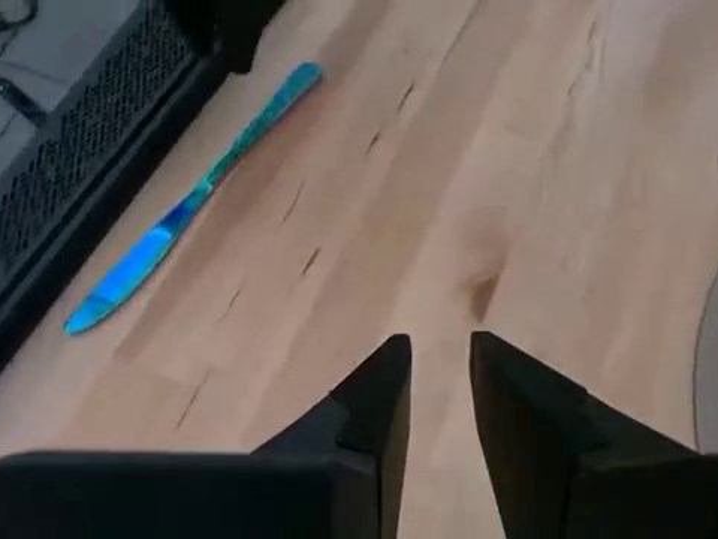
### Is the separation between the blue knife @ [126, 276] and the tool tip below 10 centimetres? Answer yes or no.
No

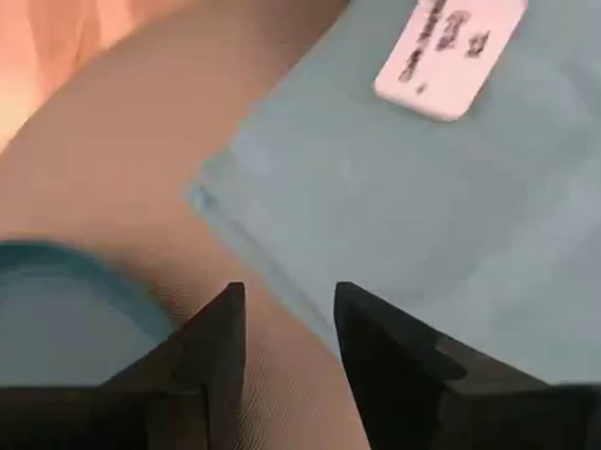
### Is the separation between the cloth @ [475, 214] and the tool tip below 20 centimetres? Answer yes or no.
Yes

